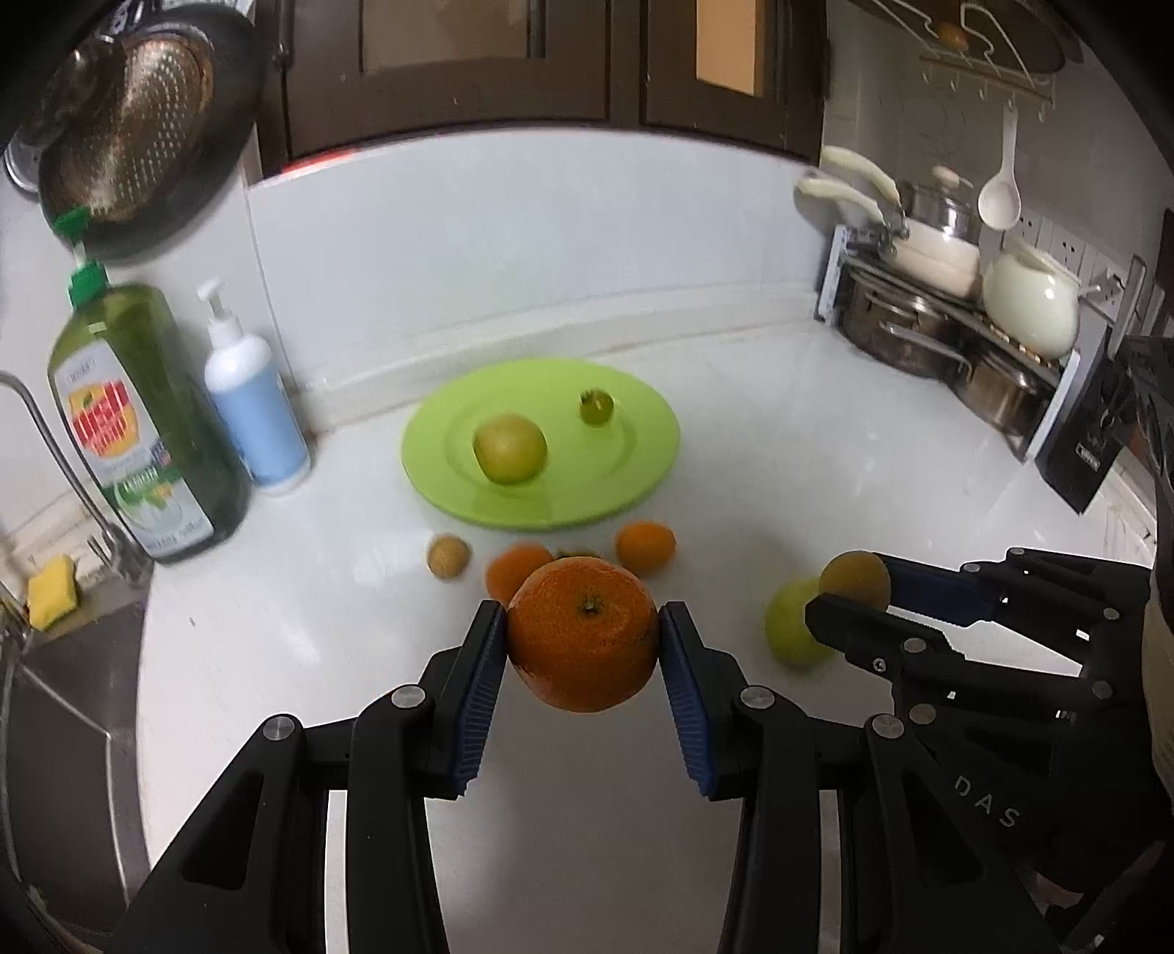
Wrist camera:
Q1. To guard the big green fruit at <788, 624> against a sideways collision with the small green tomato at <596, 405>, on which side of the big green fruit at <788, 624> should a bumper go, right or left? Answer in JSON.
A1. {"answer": "left"}

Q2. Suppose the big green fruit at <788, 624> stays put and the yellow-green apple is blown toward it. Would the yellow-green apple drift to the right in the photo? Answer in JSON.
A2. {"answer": "yes"}

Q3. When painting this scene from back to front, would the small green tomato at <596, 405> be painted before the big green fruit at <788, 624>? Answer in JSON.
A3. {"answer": "yes"}

